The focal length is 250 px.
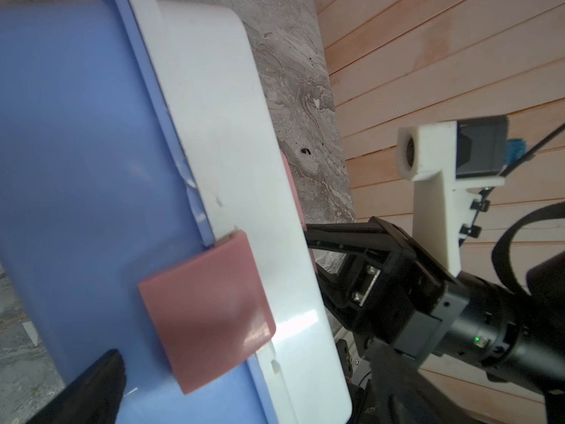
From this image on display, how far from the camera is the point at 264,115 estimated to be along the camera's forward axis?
0.396 feet

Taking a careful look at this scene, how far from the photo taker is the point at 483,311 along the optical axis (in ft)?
0.602

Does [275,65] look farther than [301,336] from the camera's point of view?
Yes

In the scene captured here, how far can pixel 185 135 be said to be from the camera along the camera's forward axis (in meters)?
0.104

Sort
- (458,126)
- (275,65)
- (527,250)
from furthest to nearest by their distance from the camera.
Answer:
1. (527,250)
2. (275,65)
3. (458,126)

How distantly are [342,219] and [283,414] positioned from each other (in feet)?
1.472

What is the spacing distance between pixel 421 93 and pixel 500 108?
121 mm

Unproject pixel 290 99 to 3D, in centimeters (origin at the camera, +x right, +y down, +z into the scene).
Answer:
(1.0, -17.8, 43.9)

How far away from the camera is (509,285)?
0.193 metres

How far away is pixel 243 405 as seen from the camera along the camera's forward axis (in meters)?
0.106

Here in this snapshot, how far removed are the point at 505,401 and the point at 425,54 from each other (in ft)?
2.142

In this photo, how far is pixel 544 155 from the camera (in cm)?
46.8

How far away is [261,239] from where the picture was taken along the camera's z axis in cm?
11.3

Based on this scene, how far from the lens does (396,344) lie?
15.9 cm

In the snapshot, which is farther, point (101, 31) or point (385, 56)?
point (385, 56)

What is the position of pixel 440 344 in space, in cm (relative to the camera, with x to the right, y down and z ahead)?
(10.5, 8.3, 18.6)

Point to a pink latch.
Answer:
(205, 316)
